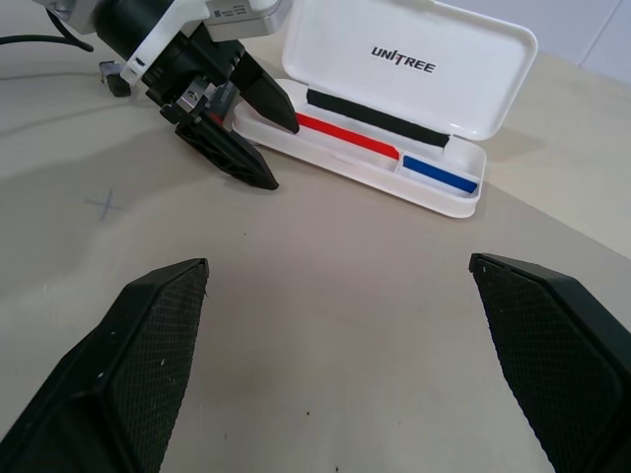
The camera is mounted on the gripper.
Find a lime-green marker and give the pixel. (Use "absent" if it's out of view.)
absent

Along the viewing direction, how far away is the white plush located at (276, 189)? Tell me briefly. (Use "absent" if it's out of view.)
absent

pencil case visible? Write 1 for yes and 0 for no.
1

